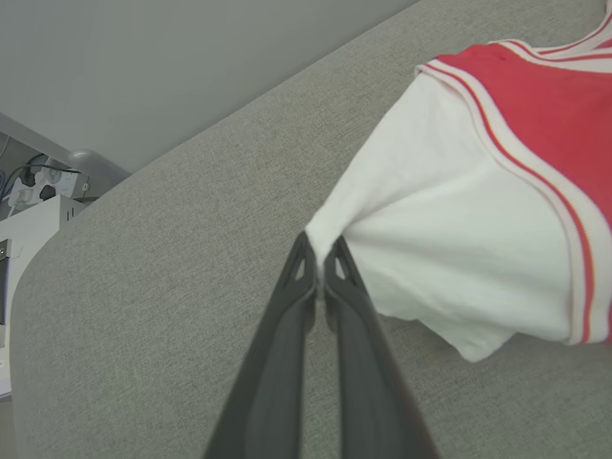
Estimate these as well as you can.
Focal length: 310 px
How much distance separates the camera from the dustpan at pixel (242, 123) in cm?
No dustpan in this image
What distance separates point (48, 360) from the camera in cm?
25.7 centimetres
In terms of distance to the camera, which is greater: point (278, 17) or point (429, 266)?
Point (278, 17)
